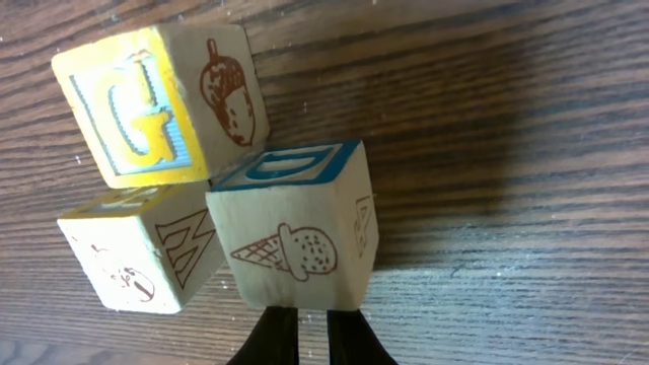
How much farther into the scene does the spot at (22, 156) lie than the worktop at (507, 152) (cm)? Use a full sentence.
The additional distance from the camera to the spot at (22, 156), beyond the worktop at (507, 152), is 5.3 centimeters.
The ice-cream cube at (299, 238) vs the spot at (22, 137): is the first one nearer the camera?
yes
Which one is farther, camera-wise: the spot at (28, 125) or the spot at (200, 266)? Use a full sentence.
Measured from the camera, the farther of the spot at (28, 125) and the spot at (200, 266) is the spot at (28, 125).
Let me know the depth of the spot at (223, 223). (Unit: cm) Use a full sentence.
The distance from the camera to the spot at (223, 223) is 7.1 centimeters.
Find the depth of the spot at (502, 50). (Unit: cm) Use a full sentence.
Measured from the camera, the spot at (502, 50) is 6.9 centimeters away.
From where this photo was taken, how far away is the spot at (250, 40) (cm)? Use a full sentence.
The z-distance from the camera to the spot at (250, 40) is 8.4 centimeters.
Measure the ice-cream cube at (299, 238) to the worktop at (507, 152), straight line. (Unit: cm) Use a full sentence.
Taking depth into account, the ice-cream cube at (299, 238) and the worktop at (507, 152) are 5.3 centimeters apart.
